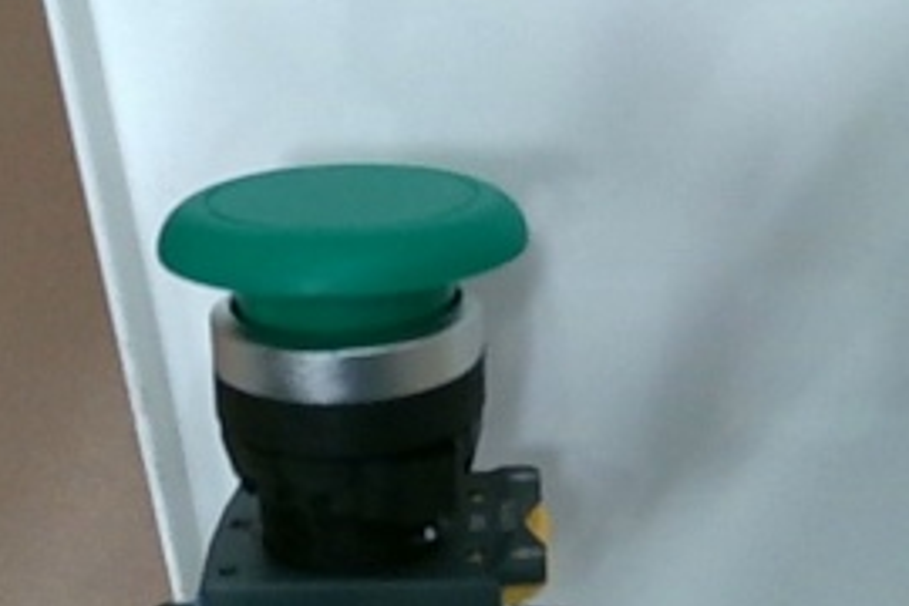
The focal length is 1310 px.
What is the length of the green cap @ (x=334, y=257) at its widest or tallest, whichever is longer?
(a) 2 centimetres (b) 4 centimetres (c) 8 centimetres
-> b
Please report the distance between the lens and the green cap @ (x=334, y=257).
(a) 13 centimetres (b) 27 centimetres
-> a
